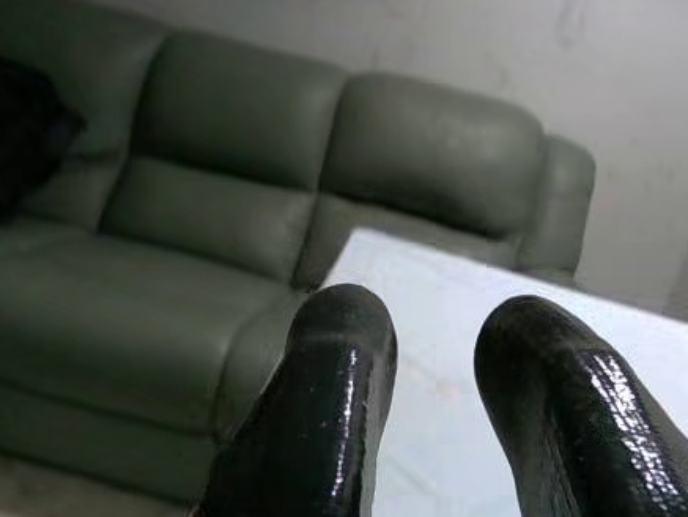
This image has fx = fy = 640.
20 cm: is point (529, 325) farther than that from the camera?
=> no
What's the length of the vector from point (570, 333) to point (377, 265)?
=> 66 cm
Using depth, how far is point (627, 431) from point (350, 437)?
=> 3 cm
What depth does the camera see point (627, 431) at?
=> 6 cm
